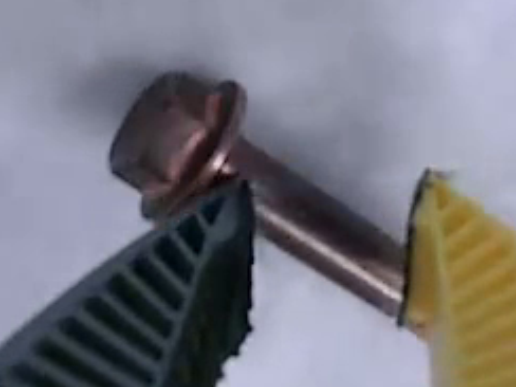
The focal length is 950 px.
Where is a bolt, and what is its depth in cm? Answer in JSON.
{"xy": [180, 144], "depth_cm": 11.8}
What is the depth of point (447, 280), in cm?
10.8
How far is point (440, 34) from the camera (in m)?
0.127
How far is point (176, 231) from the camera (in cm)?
11.1
